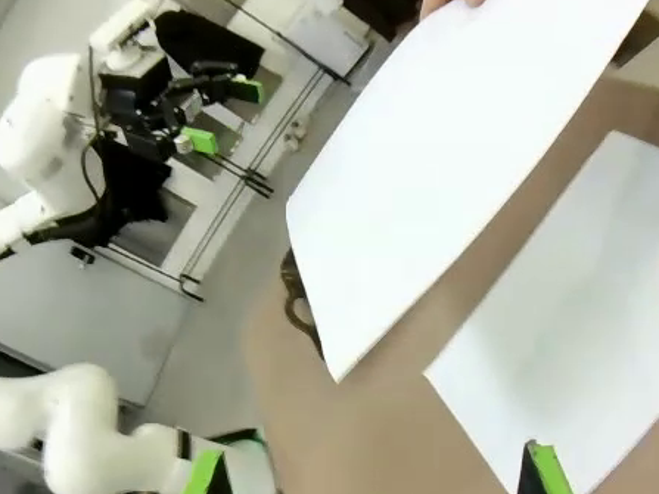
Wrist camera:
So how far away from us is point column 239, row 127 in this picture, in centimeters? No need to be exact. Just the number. 447
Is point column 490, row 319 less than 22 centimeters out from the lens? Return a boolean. false
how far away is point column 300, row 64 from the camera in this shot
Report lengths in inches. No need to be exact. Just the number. 171
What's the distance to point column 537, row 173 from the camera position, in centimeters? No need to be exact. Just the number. 51
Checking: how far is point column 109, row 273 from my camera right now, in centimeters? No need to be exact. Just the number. 465
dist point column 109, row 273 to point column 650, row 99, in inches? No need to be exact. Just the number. 191
